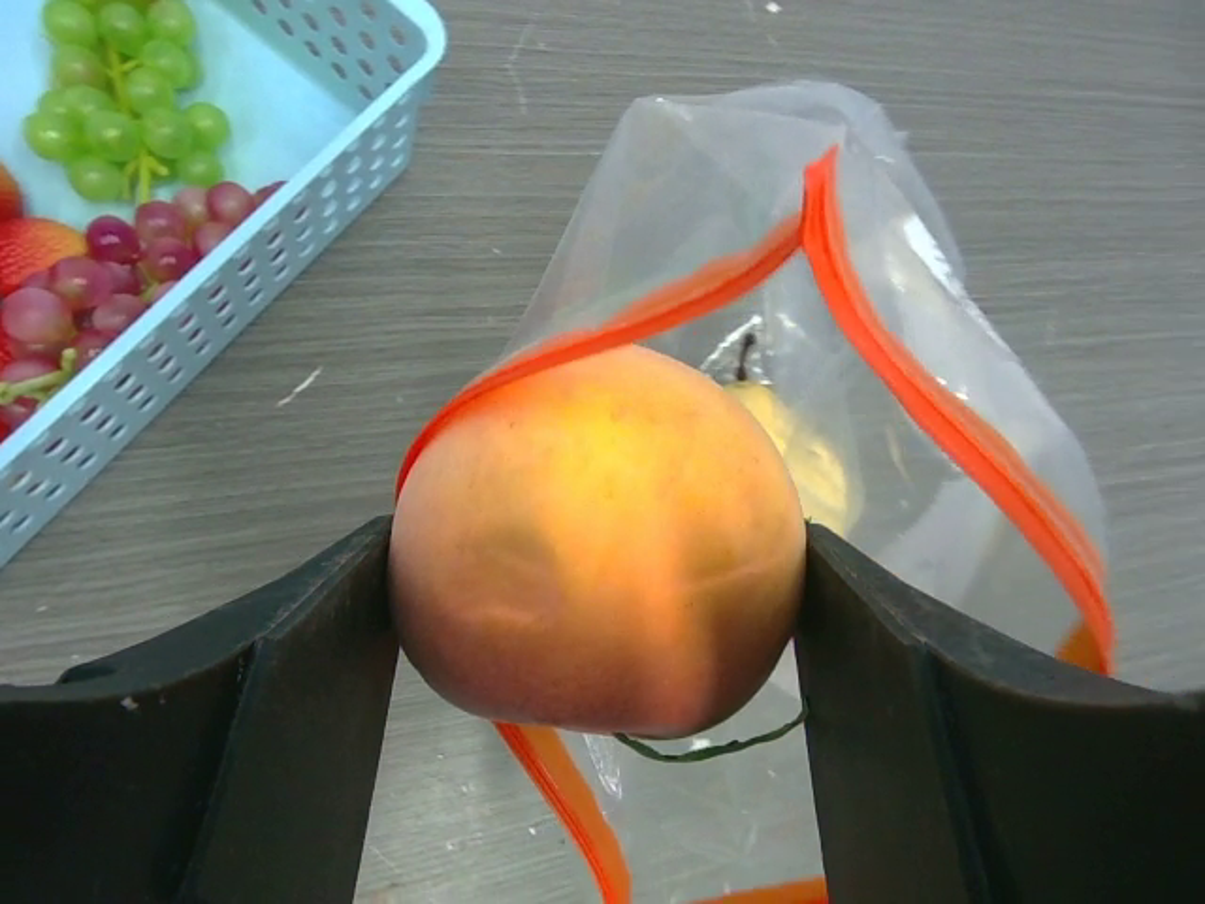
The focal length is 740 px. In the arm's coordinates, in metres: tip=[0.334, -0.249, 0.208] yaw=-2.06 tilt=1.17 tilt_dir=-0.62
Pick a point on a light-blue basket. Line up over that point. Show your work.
Light-blue basket: pixel (85, 424)
Going straight down, the gripper lands at: (592, 539)
Offset right in the image ≈ -0.138 m
Offset up in the image ≈ 0.051 m
Image right, in the arm's axes = (cos(yaw), sin(yaw)) = (cos(-2.06), sin(-2.06)) = (-0.470, -0.883)
Image up, in the arm's axes = (-sin(yaw), cos(yaw)) = (0.883, -0.470)
Move = offset right · image right + offset up · image up = -0.138 · (-0.470, -0.883) + 0.051 · (0.883, -0.470) = (0.110, 0.098) m
New position = tip + move = (0.334, -0.249) + (0.110, 0.098) = (0.444, -0.151) m
Length of the move = √(0.110² + 0.098²) = 0.147 m
Lined up before moving (within 0.02 m)? 0.147 ≥ 0.02, so no
